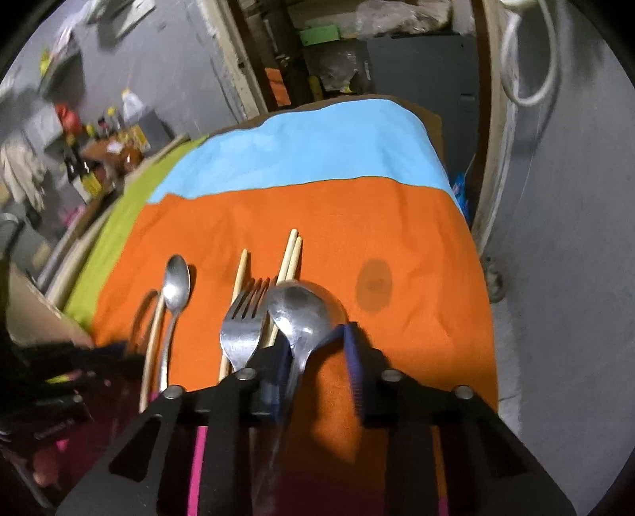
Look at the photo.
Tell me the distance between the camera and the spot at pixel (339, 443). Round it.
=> 0.09 metres.
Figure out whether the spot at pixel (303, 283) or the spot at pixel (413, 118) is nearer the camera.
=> The spot at pixel (303, 283).
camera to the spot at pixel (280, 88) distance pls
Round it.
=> 1.07 metres.
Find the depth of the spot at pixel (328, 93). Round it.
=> 1.44 metres.
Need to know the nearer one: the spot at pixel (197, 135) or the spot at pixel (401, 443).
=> The spot at pixel (401, 443).
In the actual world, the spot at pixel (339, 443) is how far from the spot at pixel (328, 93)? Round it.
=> 1.89 metres.
